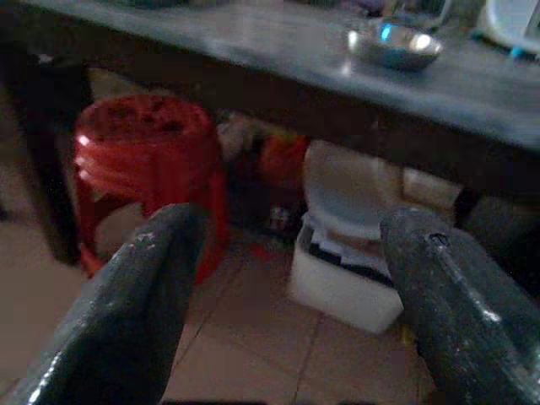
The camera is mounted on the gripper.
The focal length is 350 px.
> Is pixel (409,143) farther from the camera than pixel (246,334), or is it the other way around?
Pixel (246,334).
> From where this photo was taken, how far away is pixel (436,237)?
7.9 cm.
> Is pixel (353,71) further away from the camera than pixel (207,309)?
Nope.
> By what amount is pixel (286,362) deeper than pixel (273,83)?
43.5 cm.
